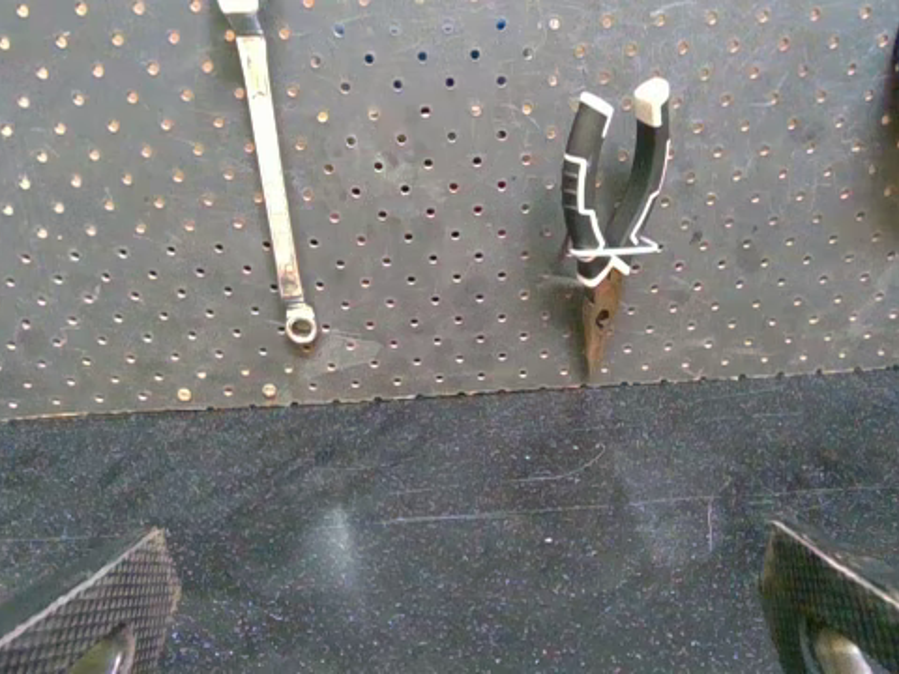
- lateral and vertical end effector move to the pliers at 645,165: 8 cm right, 2 cm up
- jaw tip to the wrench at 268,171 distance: 26 cm
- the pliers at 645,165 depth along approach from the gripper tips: 24 cm
